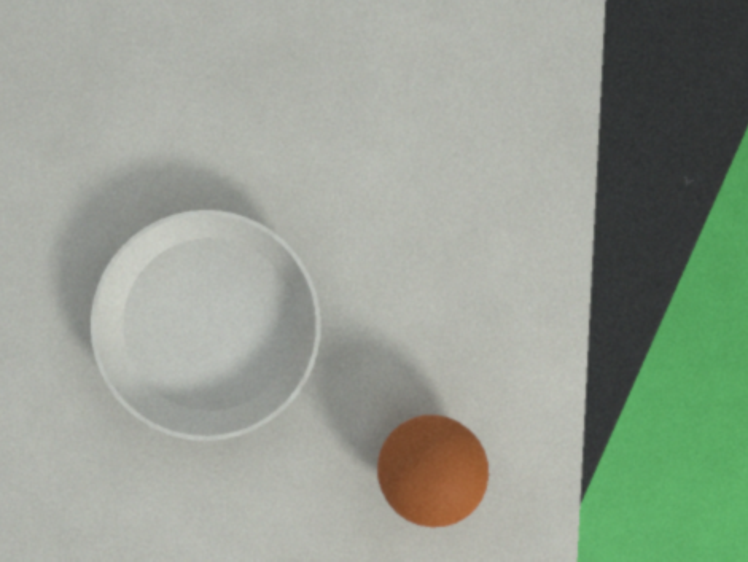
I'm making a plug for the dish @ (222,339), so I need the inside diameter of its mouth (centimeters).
8.6 cm.

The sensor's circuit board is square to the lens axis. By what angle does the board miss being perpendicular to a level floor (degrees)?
85°.

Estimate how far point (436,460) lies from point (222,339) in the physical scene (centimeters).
10.0 cm.

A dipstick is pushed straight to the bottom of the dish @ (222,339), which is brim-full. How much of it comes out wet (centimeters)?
1.6 cm.

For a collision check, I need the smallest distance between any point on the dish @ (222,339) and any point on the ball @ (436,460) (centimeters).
3.8 cm.

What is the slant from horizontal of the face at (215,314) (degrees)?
0°.

